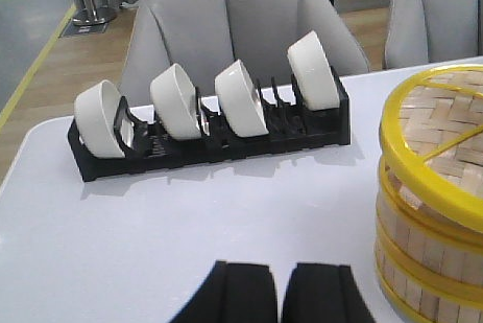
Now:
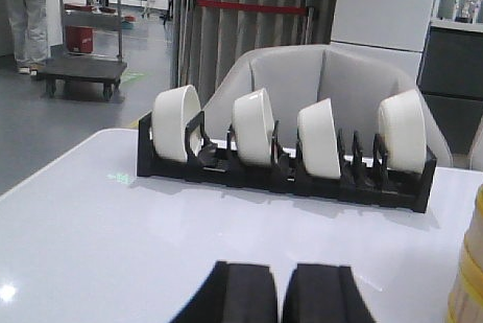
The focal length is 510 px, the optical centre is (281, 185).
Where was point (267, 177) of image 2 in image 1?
[203, 149]
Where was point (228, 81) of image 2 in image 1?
[137, 35]
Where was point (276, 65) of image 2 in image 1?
[179, 4]
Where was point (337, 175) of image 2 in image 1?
[265, 131]
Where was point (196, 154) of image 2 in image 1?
[131, 145]
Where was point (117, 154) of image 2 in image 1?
[57, 159]
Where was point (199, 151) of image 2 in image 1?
[133, 138]
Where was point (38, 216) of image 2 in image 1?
[12, 261]
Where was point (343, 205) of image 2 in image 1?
[278, 157]
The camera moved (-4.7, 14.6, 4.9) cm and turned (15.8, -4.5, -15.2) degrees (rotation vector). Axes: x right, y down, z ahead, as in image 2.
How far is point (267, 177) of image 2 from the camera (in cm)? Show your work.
Match in image 1: (203, 149)
Lens distortion: small
Without the rotation = (203, 149) rotated by (-15.8, 4.5, 15.2) degrees = (236, 275)
Parallax in y = 275 - 177 = 98 px
Pixels from centre = 275 - 185 = 90 px
Depth = (focal length * move down - pixels from centre * move ahead) / parallax = (510 * 14.6 - 90 * 4.9) / 98 = (7446 - 441) / 98 = 7005 / 98 = 71.5 cm
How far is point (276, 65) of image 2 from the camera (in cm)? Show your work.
Match in image 1: (179, 4)
Lens distortion: small
Without the rotation = (179, 4) rotated by (-15.8, 4.5, 15.2) degrees = (254, 138)
Parallax in y = 138 - 65 = 73 px
Pixels from centre = 138 - 185 = -47 px
Depth = (focal length * move down - pixels from centre * move ahead) / parallax = (510 * 14.6 - (-47) * 4.9) / 73 = (7446 - (-230.3)) / 73 = 7676.3 / 73 = 105.2 cm
